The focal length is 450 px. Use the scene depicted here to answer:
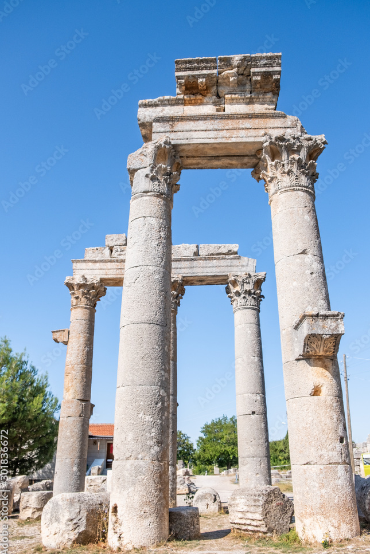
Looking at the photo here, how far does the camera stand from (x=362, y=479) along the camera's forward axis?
1011cm

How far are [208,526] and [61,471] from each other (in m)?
5.38

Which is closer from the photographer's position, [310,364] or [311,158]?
[310,364]

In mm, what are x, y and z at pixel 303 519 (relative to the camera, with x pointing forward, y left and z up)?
(7874, -2097, -4295)

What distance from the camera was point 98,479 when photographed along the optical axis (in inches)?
825

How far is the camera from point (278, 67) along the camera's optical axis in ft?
36.3

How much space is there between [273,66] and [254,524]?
10553 millimetres

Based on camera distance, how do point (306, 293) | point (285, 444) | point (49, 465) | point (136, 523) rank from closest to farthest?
point (136, 523) → point (306, 293) → point (49, 465) → point (285, 444)

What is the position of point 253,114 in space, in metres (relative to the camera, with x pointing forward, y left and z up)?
(11.10, -1.71, 4.04)

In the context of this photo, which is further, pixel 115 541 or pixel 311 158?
pixel 311 158

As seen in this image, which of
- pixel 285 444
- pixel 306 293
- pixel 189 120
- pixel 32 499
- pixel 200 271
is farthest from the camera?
pixel 285 444

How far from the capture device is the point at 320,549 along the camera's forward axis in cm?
723

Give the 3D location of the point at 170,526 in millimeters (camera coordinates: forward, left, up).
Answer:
(8654, 290, -4851)

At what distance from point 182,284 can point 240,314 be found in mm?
2684

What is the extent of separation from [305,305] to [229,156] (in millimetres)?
4636

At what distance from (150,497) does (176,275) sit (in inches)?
440

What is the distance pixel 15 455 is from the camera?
83.6ft

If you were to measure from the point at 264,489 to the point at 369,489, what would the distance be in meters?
2.13

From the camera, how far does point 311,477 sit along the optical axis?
26.1 ft

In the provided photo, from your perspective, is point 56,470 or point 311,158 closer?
point 311,158

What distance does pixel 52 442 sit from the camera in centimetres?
2721

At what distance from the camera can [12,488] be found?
16125mm

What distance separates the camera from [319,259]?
9508mm
